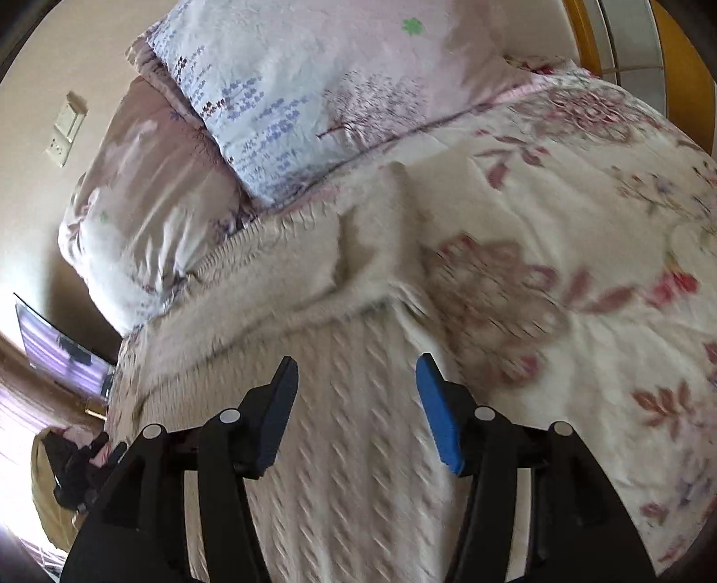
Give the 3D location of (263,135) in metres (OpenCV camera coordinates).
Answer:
(-0.119, -0.195, 0.295)

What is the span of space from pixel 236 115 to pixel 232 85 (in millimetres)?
42

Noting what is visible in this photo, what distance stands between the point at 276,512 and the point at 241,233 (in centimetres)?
34.3

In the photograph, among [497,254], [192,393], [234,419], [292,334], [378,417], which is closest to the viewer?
[234,419]

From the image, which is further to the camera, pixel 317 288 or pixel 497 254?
pixel 317 288

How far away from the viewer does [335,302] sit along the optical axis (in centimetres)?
20.7

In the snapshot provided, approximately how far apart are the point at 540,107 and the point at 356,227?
0.873ft

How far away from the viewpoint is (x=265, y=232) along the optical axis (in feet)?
1.111

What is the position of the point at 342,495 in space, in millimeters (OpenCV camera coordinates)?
(-9, 115, 126)

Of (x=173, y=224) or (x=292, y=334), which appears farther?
(x=173, y=224)

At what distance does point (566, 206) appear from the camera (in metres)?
0.151

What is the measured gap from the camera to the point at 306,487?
13.8 centimetres

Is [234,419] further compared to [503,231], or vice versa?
[503,231]

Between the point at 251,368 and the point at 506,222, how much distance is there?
0.768 feet

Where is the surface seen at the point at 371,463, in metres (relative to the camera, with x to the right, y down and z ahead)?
(0.007, 0.093, 0.130)

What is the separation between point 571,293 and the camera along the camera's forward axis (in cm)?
12.5

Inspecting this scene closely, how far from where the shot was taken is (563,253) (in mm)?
138

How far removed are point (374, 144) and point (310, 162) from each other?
3.35 inches

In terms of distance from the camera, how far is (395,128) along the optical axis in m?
0.295

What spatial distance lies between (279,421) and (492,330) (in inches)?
4.72

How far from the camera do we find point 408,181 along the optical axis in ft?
0.852

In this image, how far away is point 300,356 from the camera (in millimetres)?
199

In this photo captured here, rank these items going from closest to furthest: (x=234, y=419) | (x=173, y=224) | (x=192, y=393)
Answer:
(x=234, y=419) < (x=192, y=393) < (x=173, y=224)
